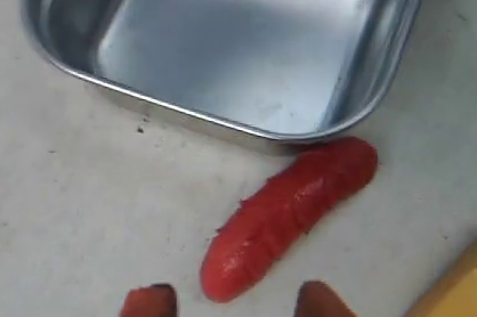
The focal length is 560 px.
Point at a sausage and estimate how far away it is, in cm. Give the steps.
Pixel: (332, 171)
Edges: (202, 285), (362, 140)
Size in pixels = √((362 − 202)² + (285 − 140)²) = 216 px
True size ≈ 9.4 cm
Distance from the camera = focal length × true size / size in pixels = 560 × 9.4 / 216 = 24.4 cm
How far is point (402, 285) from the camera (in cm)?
24.0
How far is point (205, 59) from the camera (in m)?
0.271
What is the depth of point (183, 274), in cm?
24.3
